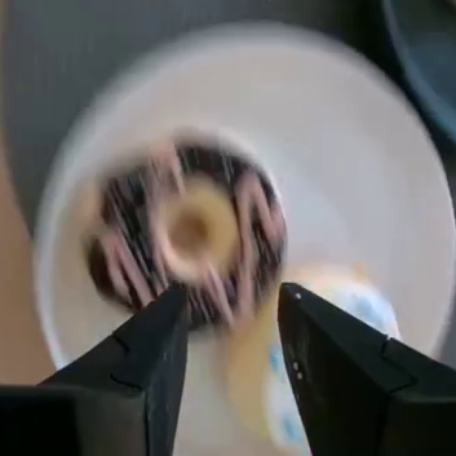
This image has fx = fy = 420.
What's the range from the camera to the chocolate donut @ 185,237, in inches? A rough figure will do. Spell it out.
Six inches.

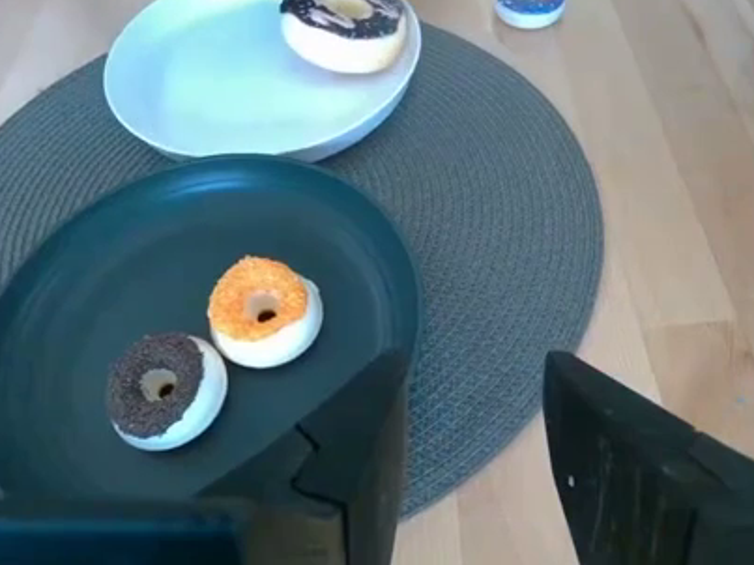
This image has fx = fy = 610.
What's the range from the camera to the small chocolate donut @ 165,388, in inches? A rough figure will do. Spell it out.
Ten inches.

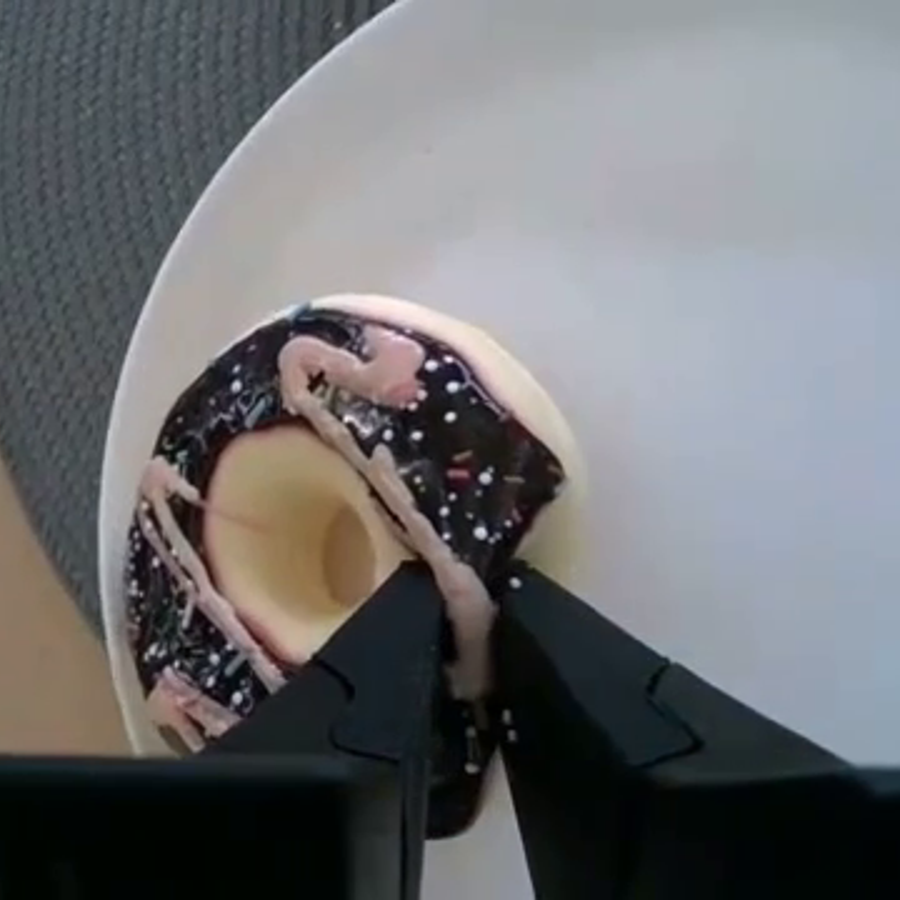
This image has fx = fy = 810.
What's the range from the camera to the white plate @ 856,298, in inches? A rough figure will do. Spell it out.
Five inches.

